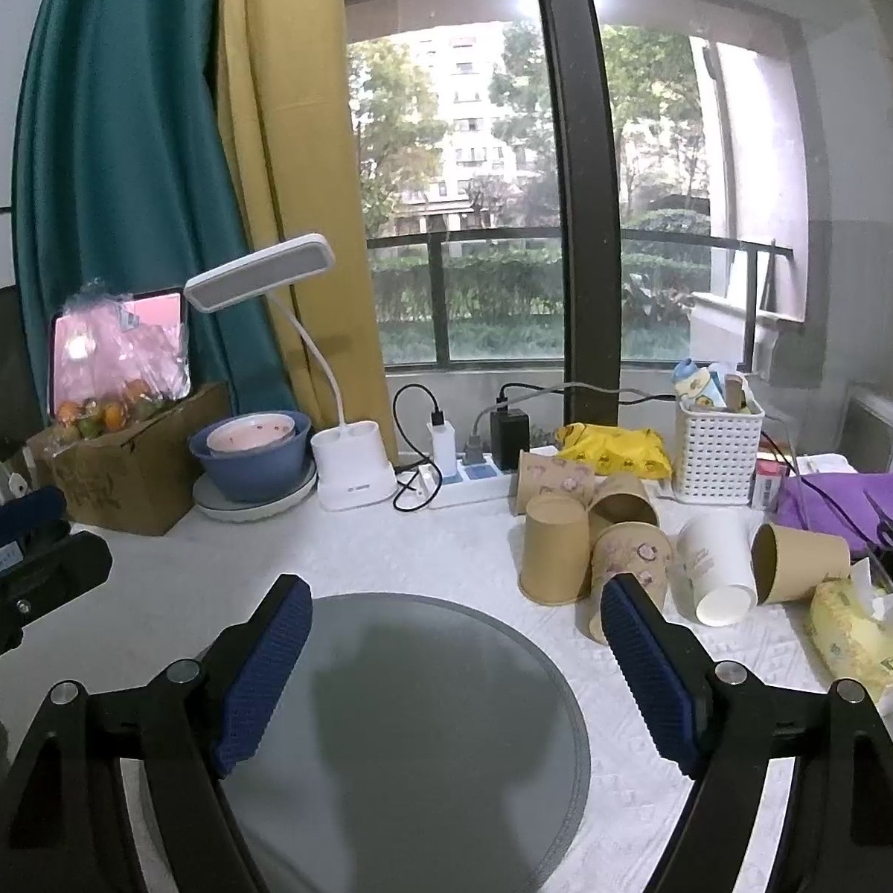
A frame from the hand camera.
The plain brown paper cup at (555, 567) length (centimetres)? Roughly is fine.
About 10 cm.
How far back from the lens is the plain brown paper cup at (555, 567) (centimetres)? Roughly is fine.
About 37 cm.
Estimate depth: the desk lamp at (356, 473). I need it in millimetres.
About 578 mm.
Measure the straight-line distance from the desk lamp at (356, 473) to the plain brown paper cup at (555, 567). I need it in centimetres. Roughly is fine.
About 31 cm.
